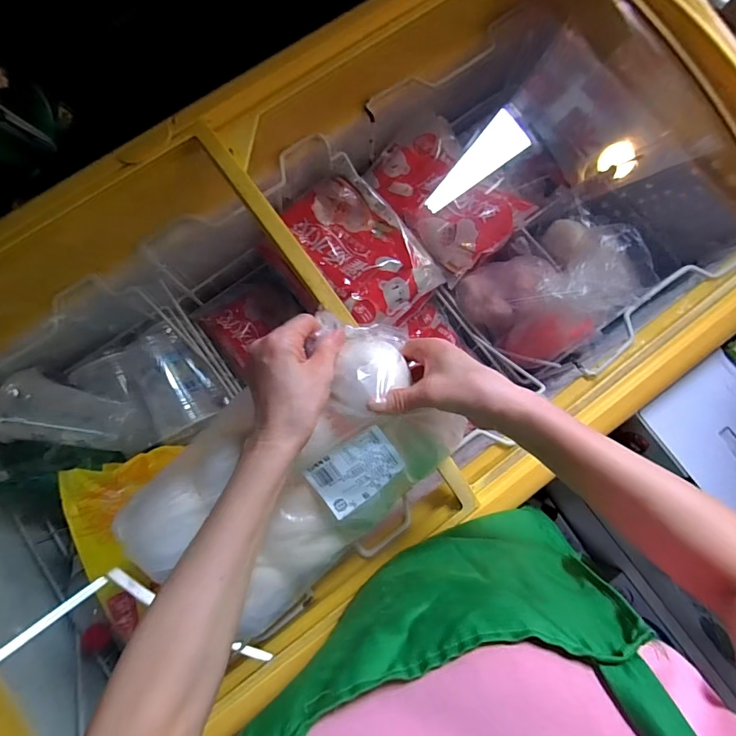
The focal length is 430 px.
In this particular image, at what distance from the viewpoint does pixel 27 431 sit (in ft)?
1.776

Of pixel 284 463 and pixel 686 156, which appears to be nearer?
pixel 284 463

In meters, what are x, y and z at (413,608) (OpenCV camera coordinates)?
(0.027, 0.144, 0.257)

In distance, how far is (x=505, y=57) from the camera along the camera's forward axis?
745mm

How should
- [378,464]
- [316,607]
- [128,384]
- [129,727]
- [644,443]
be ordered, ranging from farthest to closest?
1. [128,384]
2. [644,443]
3. [316,607]
4. [378,464]
5. [129,727]

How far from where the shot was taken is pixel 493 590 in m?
0.258

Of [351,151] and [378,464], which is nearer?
[378,464]

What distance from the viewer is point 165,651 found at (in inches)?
10.67

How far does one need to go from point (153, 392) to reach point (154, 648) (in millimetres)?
414

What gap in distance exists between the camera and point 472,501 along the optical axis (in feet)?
1.605

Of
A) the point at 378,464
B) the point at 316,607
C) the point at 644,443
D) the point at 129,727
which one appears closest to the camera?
the point at 129,727

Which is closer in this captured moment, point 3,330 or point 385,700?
point 385,700

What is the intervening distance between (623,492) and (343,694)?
0.238 meters

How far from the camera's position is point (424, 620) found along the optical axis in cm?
23.9

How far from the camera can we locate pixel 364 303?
632 millimetres

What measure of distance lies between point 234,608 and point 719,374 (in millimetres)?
672

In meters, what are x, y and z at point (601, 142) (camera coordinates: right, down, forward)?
(0.550, -0.530, 1.009)

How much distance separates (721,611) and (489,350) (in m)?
0.428

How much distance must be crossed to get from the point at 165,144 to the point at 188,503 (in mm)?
400

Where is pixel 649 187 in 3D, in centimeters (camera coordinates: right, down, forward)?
(49.5, -31.8, 75.6)

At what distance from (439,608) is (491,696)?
0.182 ft

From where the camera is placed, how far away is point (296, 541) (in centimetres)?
39.9

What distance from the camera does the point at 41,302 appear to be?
598 millimetres
